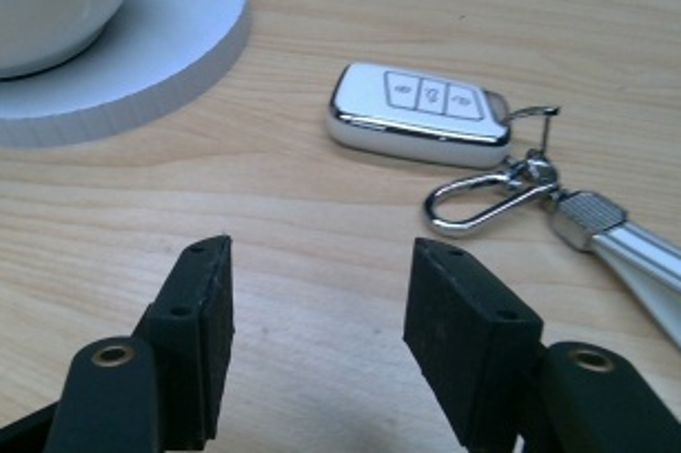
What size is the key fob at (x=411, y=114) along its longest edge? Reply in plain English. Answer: At full length, the key fob at (x=411, y=114) measures close to 0.064 meters.
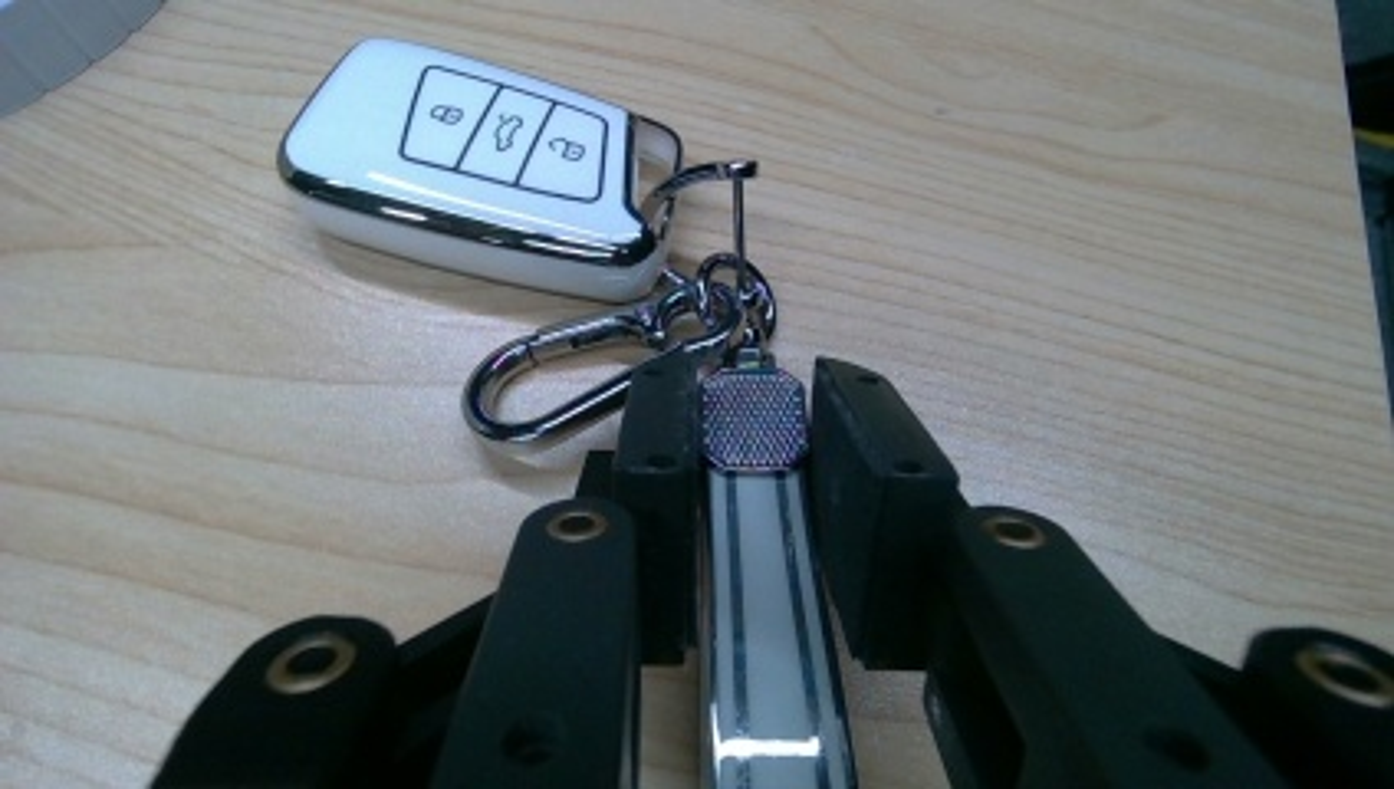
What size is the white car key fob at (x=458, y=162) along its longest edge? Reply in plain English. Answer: At full length, the white car key fob at (x=458, y=162) measures close to 0.064 meters.
